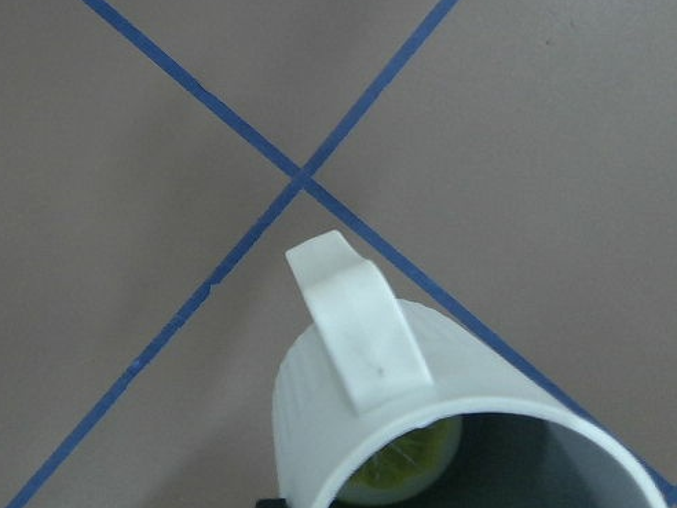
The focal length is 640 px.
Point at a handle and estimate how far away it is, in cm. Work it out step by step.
Position in the image: (354, 307)
Edges: (320, 333), (397, 299)
Size in pixels = √((397 - 320)² + (333 - 299)²) = 84 px
Physical size ≈ 2.0 cm
Depth = focal length × physical size / size in pixels = 640 × 2.0 / 84 = 15.2 cm
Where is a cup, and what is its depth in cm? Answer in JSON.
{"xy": [381, 368], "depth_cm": 14.5}
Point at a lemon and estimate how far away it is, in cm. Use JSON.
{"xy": [403, 468], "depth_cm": 22.0}
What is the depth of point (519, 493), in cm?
18.9
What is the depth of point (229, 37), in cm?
44.8
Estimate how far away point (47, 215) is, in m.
0.460
